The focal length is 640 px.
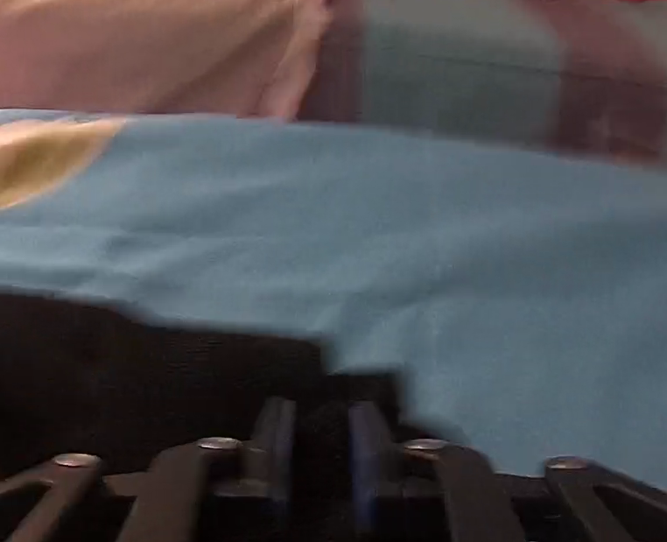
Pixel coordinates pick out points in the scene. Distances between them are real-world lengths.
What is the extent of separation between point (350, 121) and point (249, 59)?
0.142 meters

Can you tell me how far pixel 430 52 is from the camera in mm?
746

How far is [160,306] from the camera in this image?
0.250 metres

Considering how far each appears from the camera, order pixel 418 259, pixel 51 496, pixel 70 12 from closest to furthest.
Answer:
pixel 51 496 < pixel 418 259 < pixel 70 12

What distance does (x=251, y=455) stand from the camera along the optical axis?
3.87 inches

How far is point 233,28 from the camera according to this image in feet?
2.395

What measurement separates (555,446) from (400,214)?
14.0 cm

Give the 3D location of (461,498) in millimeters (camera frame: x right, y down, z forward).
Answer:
(17, 29, 80)

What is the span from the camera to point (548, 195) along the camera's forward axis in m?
0.330

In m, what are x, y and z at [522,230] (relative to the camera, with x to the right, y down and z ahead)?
(0.089, -0.019, 0.301)

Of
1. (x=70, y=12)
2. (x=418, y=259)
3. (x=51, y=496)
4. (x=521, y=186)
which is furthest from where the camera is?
(x=70, y=12)

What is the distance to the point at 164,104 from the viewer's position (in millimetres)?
761

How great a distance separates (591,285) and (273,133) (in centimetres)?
19.1

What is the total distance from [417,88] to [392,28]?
0.260ft

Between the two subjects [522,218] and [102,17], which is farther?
[102,17]

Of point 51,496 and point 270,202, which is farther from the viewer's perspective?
point 270,202

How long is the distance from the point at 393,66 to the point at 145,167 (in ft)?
1.623

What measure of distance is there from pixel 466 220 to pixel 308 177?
8.3 centimetres

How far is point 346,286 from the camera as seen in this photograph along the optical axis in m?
0.265

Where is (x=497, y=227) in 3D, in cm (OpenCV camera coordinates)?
(7.7, -2.0, 30.2)

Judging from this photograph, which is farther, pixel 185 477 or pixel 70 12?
pixel 70 12

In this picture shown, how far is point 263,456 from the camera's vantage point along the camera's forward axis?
0.099 meters

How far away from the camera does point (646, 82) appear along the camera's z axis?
2.488ft
